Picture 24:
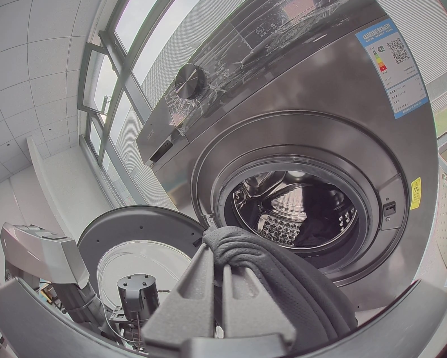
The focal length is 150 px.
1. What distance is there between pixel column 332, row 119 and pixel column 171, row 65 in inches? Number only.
54.7
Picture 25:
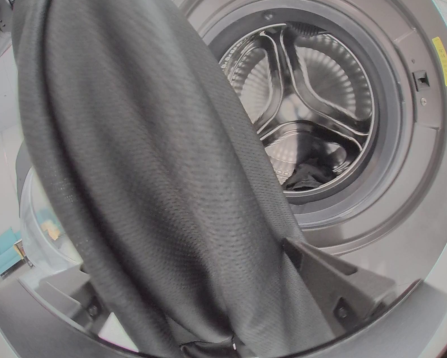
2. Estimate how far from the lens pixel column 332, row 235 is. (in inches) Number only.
7.7
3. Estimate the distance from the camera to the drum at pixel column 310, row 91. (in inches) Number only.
12.8
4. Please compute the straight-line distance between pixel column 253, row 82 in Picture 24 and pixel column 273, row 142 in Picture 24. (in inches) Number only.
3.6
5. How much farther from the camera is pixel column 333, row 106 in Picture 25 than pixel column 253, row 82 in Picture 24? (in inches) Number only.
6.0
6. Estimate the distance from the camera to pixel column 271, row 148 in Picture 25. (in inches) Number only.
19.4
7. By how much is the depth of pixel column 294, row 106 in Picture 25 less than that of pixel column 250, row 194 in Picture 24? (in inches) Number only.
11.6
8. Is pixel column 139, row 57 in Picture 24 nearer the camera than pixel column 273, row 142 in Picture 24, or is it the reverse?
pixel column 273, row 142 in Picture 24
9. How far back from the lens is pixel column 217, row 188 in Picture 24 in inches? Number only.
12.5
